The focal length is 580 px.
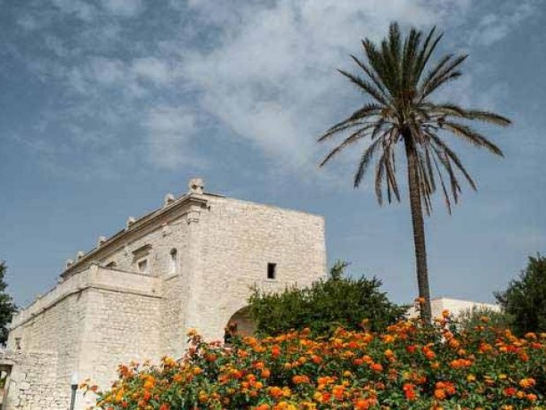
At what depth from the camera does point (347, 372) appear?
21.5ft

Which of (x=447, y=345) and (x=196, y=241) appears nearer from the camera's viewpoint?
(x=447, y=345)

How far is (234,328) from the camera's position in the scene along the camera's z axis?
8.04 meters

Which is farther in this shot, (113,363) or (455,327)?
(113,363)

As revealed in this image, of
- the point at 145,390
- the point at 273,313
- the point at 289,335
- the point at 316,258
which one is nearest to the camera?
the point at 145,390

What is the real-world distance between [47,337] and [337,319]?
13.8m

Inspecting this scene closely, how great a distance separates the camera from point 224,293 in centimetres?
2393

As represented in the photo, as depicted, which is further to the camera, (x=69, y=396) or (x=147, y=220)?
(x=147, y=220)

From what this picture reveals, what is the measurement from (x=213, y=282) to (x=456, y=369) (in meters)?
17.6

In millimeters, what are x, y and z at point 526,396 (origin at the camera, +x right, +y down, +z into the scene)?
(2643, 1991, 6122)

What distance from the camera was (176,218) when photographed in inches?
985

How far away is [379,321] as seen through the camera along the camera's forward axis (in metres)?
20.5

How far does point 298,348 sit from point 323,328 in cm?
1325

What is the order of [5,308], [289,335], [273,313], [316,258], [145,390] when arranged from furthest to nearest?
[5,308] → [316,258] → [273,313] → [289,335] → [145,390]

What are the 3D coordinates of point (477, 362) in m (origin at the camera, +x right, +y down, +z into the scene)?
(2.50, 1.92, 7.17)

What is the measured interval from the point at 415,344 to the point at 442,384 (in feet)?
5.27

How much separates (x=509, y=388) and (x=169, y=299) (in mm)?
18986

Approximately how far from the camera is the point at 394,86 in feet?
59.6

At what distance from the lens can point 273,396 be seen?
6.33 m

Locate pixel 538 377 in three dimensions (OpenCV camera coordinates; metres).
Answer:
(3.17, 2.06, 7.02)

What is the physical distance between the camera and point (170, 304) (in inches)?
940

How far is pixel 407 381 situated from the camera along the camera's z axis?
21.4ft

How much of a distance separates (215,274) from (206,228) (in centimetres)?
196
